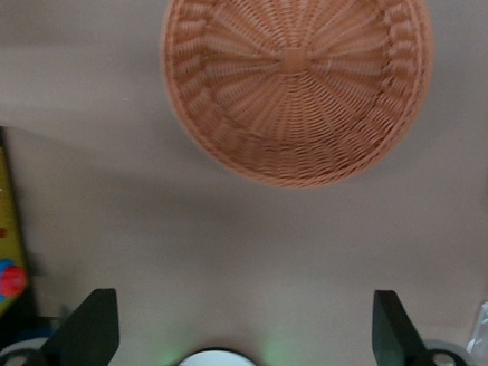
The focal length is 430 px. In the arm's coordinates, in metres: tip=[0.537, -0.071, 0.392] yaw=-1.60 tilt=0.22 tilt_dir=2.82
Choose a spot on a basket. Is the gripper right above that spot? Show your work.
Basket: at (298, 29)
Going straight down, the gripper lands at: (288, 83)
Gap right in the picture ≈ 0.011 m
Gap up in the picture ≈ 0.062 m
Picture right, in the arm's axes = (cos(yaw), sin(yaw)) = (cos(-1.60), sin(-1.60)) = (-0.029, -1.000)
Picture up, in the arm's axes = (-sin(yaw), cos(yaw)) = (1.000, -0.029)
Move = gap right * picture right + gap up * picture up = 0.011 * (-0.029, -1.000) + 0.062 * (1.000, -0.029) = (0.062, -0.013) m
Target = tip + move = (0.537, -0.071) + (0.062, -0.013) = (0.599, -0.084) m
Length of the move = sqrt(0.062^2 + (-0.013)^2) = 0.063 m
Lined up (within 0.02 m)? 0.063 >= 0.02, so no
